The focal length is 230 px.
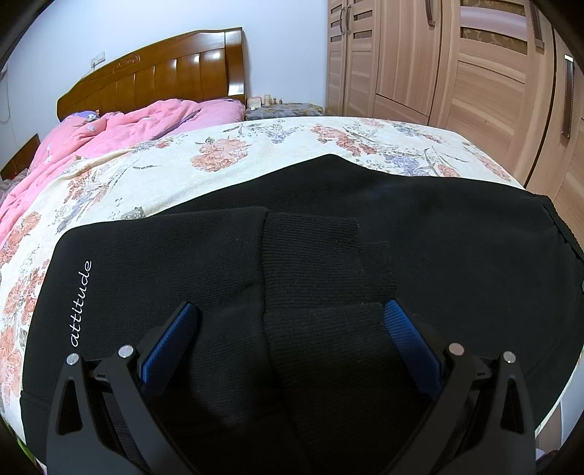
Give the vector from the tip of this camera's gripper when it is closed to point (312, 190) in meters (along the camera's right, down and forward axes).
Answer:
(0.018, -0.076, 0.052)

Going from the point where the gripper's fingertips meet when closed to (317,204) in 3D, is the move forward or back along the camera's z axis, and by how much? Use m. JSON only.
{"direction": "forward", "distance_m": 0.044}

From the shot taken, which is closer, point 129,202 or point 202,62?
point 129,202

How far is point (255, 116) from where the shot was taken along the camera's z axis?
1.218m

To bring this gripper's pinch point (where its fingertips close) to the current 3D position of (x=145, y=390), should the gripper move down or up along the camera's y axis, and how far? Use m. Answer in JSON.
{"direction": "down", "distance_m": 0.018}

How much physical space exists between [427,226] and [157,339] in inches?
7.35

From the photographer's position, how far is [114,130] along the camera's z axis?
0.787 meters

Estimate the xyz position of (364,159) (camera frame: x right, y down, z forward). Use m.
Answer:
(0.098, -0.108, 0.276)

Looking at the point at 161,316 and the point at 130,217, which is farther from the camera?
the point at 130,217

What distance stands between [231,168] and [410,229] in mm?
212

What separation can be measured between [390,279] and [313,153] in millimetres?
221

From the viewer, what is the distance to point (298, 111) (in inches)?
50.86

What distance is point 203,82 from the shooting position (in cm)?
116.4

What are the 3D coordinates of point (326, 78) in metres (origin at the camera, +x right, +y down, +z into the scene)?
(0.270, -1.236, 1.380)

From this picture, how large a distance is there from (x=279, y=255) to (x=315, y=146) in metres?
0.242

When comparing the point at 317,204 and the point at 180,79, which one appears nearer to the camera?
the point at 317,204

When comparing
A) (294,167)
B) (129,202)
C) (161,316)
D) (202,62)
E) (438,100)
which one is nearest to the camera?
(161,316)

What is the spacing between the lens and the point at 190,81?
113.9 cm

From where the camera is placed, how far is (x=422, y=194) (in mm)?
173

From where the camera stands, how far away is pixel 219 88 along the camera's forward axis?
1.221 m

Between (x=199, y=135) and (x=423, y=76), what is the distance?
72.4 centimetres

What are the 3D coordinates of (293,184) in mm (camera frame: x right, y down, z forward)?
(2, -48, 187)

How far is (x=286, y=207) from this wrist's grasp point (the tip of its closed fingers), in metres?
0.074

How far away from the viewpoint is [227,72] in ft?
3.884

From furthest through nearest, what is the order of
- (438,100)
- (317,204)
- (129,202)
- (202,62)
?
(202,62)
(438,100)
(129,202)
(317,204)

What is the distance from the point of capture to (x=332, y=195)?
0.179m

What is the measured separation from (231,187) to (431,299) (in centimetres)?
17.6
